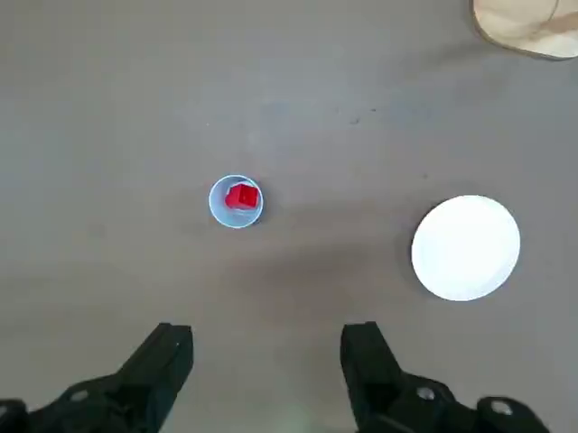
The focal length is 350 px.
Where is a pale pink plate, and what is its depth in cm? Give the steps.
Pixel: (465, 248)
Edges: (411, 248), (519, 248)
Span in the image = 519 - 411 = 108 px
Actual span ~ 18.7 cm
Depth = focal length * actual span / span in the image = 350 * 18.7 / 108 = 60.6 cm
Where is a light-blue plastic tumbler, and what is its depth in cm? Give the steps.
Pixel: (218, 206)
Edges: (209, 202), (264, 202)
Span in the image = 264 - 209 = 55 px
Actual span ~ 8.1 cm
Depth = focal length * actual span / span in the image = 350 * 8.1 / 55 = 51.5 cm
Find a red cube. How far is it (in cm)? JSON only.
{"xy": [242, 195], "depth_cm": 53.7}
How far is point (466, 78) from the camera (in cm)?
54.6
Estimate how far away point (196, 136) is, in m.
0.56
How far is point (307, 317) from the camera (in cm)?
62.1
